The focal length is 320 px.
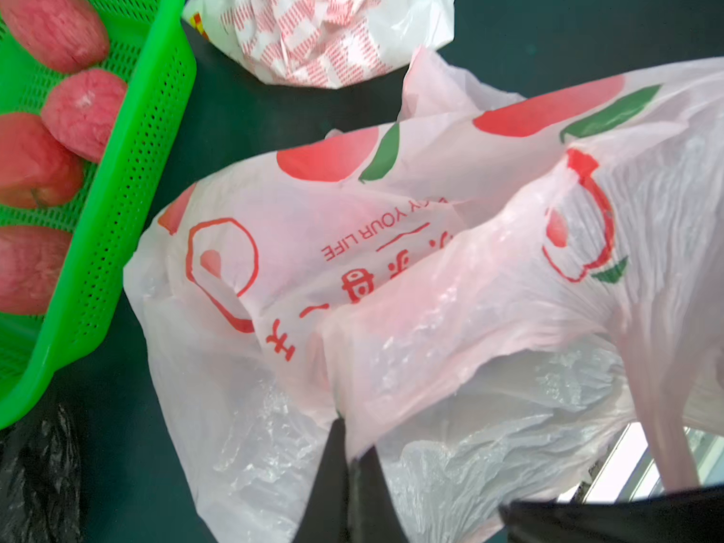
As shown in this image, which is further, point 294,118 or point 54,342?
point 294,118

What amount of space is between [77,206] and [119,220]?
9.2 centimetres

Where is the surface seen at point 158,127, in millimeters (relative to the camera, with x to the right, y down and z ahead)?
(-177, -117, 268)

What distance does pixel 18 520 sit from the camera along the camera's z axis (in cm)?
23.8

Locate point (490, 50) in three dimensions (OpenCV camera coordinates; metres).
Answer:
(0.124, -0.201, 0.307)

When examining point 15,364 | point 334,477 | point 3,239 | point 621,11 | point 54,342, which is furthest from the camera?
point 621,11

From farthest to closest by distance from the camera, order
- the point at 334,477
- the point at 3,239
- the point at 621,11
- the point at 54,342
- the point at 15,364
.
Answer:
the point at 621,11
the point at 15,364
the point at 3,239
the point at 54,342
the point at 334,477

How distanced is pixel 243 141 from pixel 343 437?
0.295 meters

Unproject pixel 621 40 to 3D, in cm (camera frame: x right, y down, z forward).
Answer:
(24.7, -20.6, 30.7)

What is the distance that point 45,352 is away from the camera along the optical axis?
0.207m

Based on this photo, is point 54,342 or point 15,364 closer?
point 54,342

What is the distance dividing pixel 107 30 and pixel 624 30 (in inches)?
20.00

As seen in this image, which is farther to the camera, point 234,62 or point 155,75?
point 234,62

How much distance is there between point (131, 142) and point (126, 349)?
0.597 ft

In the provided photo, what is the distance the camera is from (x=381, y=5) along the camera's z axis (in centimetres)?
24.5

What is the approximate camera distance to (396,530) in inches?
2.40

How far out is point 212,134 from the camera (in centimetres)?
30.7

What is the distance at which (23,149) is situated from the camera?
0.781 ft

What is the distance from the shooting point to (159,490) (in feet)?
0.956

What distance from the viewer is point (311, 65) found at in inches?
9.90

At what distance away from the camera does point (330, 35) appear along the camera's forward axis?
248mm

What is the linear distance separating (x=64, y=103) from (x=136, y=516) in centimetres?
33.7

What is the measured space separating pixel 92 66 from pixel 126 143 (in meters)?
0.159
